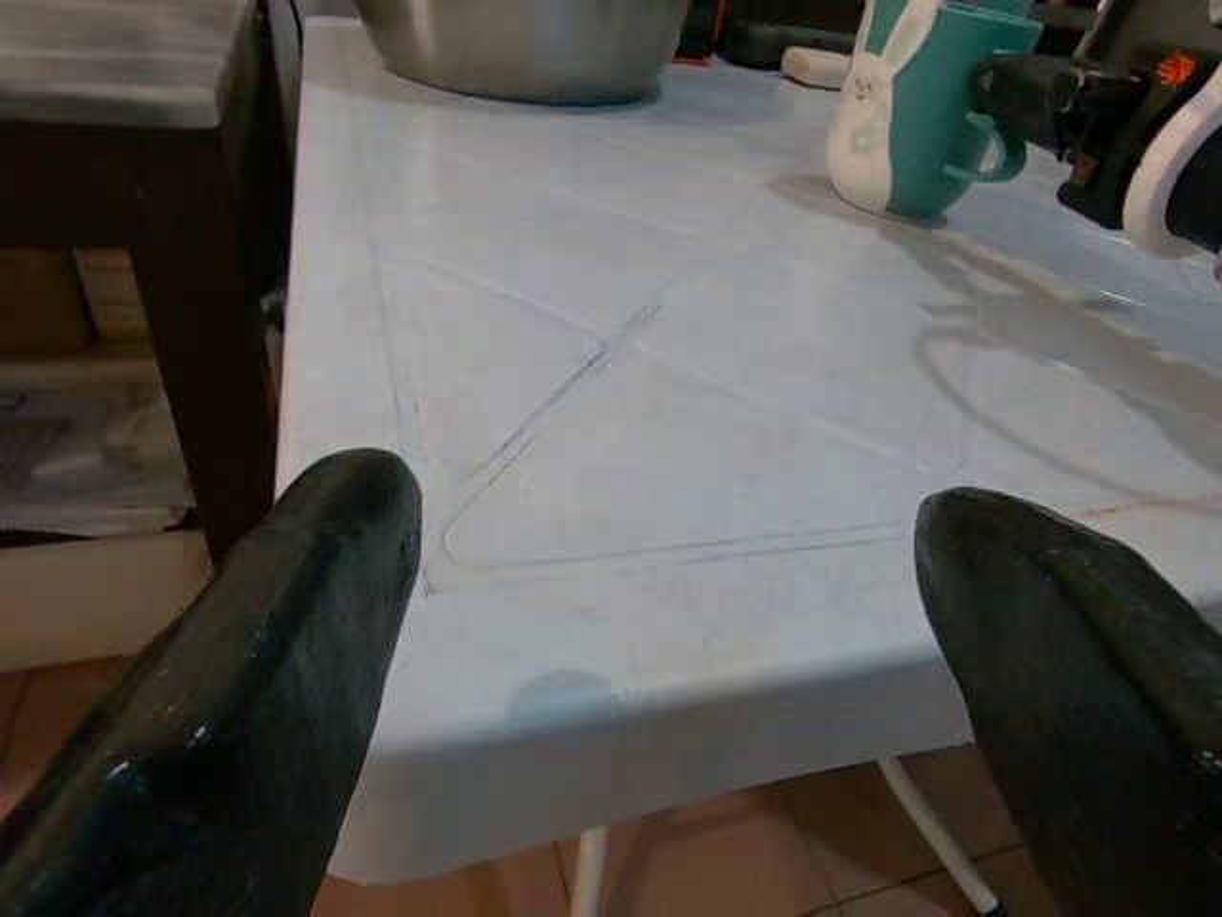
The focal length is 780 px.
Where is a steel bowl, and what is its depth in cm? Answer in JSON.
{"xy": [600, 56], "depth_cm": 50.2}
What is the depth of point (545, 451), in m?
0.19
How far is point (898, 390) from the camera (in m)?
0.24
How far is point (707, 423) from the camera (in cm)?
21.3
